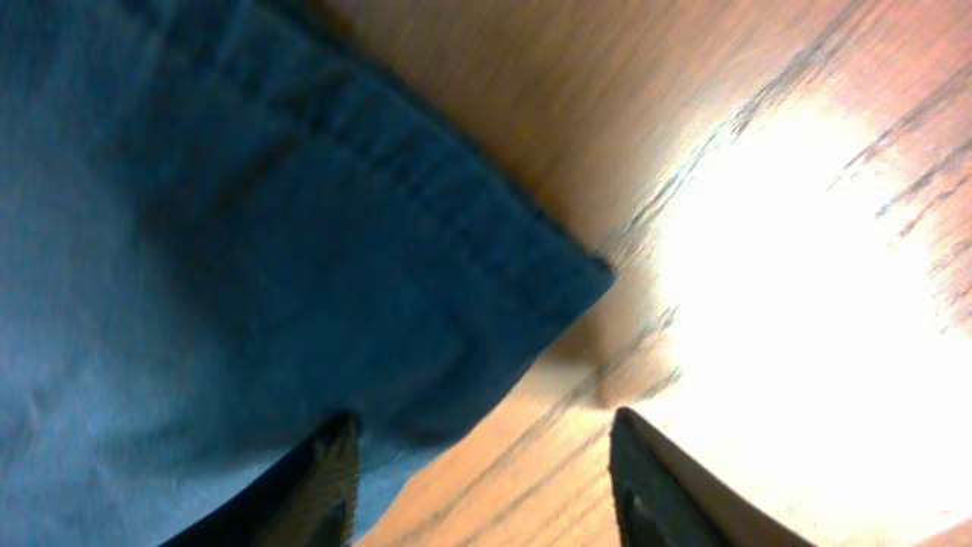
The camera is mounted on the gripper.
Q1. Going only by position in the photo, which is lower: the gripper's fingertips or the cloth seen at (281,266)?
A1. The gripper's fingertips

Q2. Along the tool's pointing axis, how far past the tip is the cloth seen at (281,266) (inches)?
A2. 0.8 in

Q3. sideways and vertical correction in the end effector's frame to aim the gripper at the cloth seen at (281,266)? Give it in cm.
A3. Left by 4.1 cm, then up by 3.0 cm

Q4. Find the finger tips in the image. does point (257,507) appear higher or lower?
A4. Lower

